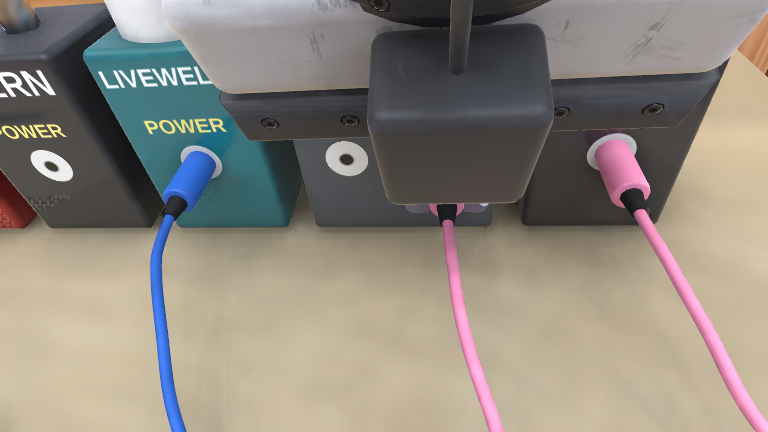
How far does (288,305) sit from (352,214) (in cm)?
6.0

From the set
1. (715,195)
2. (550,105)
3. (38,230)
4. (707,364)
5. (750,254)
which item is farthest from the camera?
(38,230)

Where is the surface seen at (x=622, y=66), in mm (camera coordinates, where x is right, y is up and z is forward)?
(48, 30, 92)

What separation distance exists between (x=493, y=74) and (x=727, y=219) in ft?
0.760

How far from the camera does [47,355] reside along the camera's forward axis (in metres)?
0.218

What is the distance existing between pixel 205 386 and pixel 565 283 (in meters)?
0.172

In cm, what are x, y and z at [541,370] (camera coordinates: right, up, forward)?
(6.5, -6.4, 19.0)

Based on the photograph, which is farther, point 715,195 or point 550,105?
point 715,195

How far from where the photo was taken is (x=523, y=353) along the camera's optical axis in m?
0.196

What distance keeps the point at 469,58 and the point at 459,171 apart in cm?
2.2

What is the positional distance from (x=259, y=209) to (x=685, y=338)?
214mm

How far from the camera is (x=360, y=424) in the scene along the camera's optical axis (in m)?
0.181

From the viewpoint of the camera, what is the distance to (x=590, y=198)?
230 mm

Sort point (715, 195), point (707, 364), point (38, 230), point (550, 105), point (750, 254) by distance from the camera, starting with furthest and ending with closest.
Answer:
point (38, 230) > point (715, 195) > point (750, 254) > point (707, 364) > point (550, 105)

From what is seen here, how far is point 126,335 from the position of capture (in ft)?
0.728

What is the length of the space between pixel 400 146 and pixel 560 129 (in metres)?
0.053

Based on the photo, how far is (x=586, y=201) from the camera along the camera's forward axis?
0.760 ft

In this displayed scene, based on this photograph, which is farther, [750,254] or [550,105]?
[750,254]

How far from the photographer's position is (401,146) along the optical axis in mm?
83

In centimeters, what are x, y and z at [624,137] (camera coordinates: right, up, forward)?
(10.8, 3.5, 20.5)

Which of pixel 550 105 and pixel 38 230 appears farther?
pixel 38 230

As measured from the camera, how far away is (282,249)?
10.02 inches

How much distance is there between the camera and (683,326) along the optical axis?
19.9 centimetres
